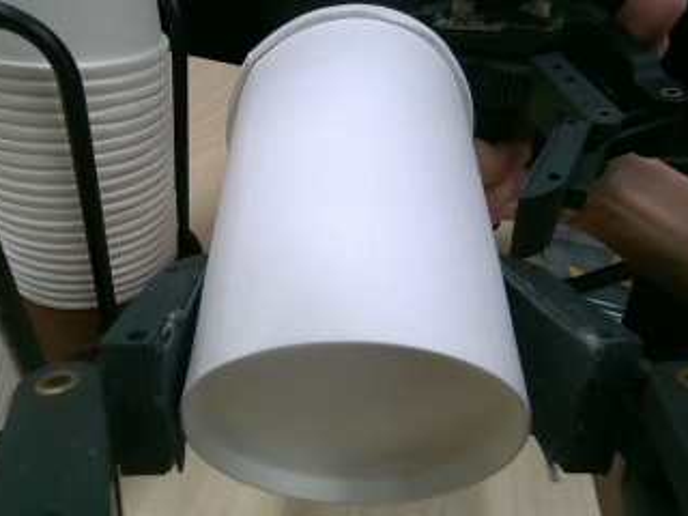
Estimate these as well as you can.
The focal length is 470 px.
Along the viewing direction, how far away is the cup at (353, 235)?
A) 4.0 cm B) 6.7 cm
B

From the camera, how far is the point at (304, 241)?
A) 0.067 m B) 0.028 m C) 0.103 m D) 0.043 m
A

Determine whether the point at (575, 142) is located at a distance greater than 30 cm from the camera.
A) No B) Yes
A

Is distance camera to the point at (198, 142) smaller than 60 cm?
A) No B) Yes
B

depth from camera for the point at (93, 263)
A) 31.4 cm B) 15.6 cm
B

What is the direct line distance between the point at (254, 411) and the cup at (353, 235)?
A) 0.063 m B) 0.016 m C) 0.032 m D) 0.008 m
C

